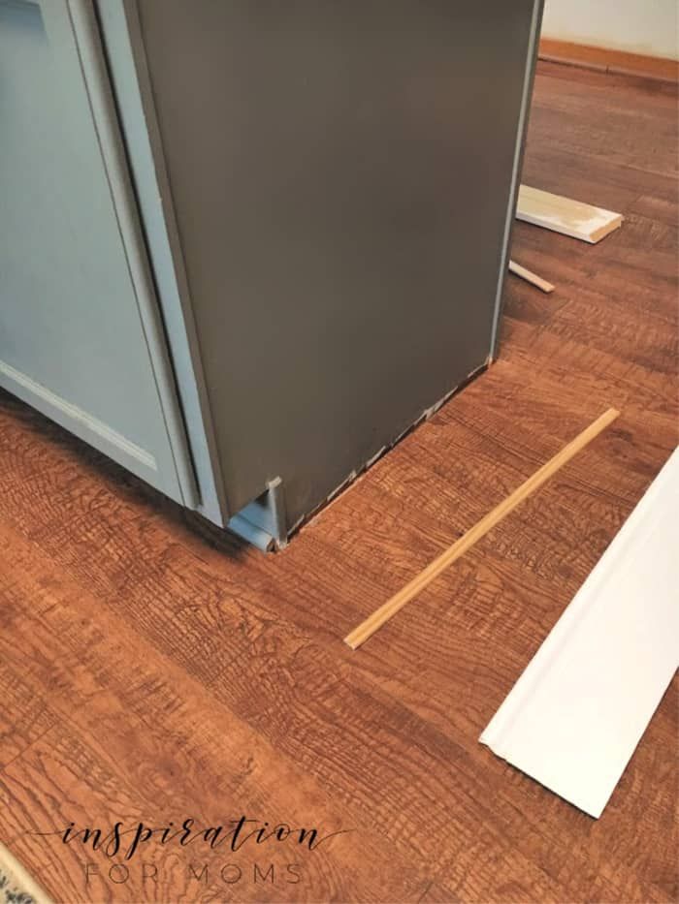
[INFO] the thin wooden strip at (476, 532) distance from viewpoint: 1537 mm.
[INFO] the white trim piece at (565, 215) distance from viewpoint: 2175 mm.
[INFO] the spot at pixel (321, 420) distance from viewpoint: 1489 mm.
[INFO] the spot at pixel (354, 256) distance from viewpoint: 1411 mm.
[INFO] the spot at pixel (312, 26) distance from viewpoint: 1229 mm.
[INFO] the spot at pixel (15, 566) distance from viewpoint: 1502 mm.
